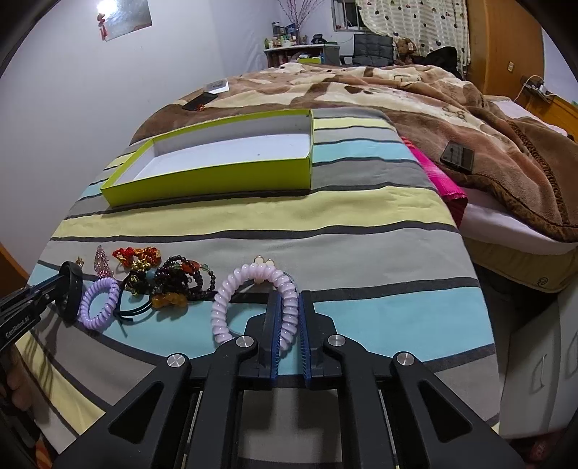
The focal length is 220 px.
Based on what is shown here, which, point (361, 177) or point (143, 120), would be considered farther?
point (143, 120)

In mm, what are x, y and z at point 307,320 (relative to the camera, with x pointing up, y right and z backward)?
(-34, 9, -93)

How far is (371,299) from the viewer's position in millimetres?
123

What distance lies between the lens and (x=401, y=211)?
0.534 feet

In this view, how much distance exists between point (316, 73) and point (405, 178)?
116.9 centimetres

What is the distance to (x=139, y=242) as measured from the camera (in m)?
0.18

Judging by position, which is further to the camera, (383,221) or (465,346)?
(383,221)

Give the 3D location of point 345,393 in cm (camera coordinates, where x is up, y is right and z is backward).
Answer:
(-4.5, 1.7, -5.4)

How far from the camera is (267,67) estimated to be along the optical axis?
198.4 cm

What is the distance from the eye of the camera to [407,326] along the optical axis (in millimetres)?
108

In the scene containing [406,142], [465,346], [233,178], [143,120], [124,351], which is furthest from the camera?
[143,120]

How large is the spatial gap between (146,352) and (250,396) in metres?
0.08

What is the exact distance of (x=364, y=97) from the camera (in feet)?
1.91

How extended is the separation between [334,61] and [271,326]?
2634 mm

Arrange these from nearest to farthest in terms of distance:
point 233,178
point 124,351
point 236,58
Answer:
point 124,351 < point 233,178 < point 236,58

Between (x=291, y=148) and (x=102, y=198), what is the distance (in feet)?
1.02

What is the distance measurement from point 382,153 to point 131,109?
5.469 ft

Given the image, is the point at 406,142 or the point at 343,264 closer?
the point at 343,264

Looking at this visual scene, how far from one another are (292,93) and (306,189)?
2.318ft

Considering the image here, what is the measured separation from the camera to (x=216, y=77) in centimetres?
153.6

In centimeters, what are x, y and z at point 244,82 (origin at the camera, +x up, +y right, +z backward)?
(77.7, -21.2, -86.4)

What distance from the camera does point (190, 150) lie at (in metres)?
0.30

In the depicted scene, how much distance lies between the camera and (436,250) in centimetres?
13.6
